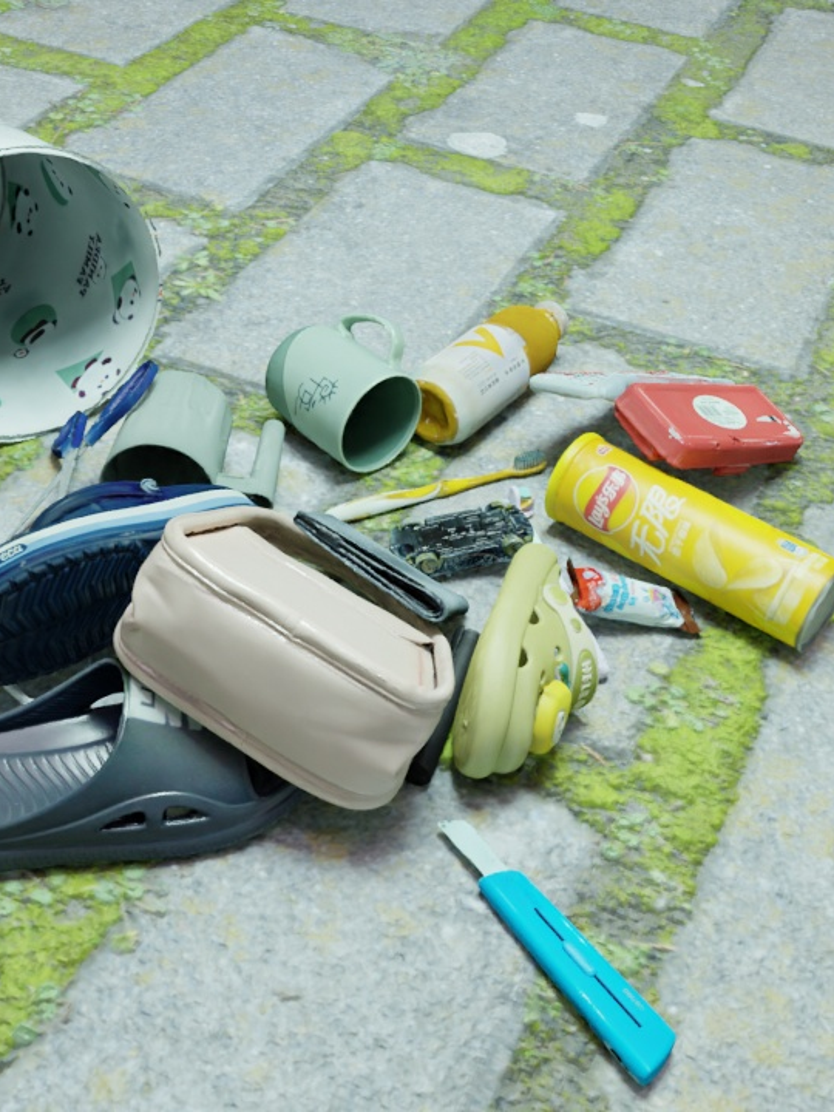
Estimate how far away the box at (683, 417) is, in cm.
110.6
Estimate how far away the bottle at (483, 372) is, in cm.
116.5
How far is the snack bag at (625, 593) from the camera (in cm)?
98.0
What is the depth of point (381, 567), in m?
0.934
